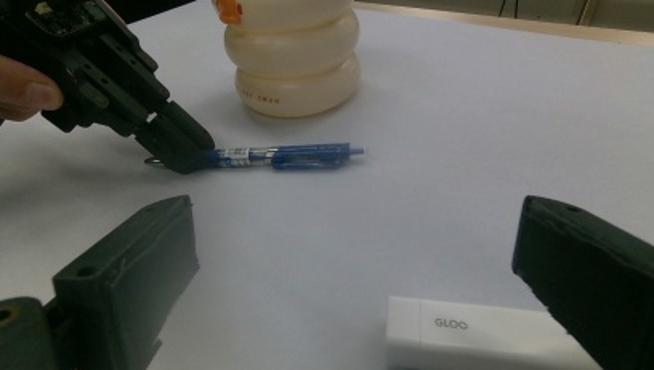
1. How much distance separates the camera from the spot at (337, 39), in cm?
23.9 cm.
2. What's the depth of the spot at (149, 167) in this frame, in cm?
Roughly 23.7 cm.
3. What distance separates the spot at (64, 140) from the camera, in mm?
About 276 mm.
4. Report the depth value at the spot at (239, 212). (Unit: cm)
The spot at (239, 212) sits about 19.7 cm away.
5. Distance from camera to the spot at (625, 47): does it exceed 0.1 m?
yes
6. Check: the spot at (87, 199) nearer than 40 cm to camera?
yes
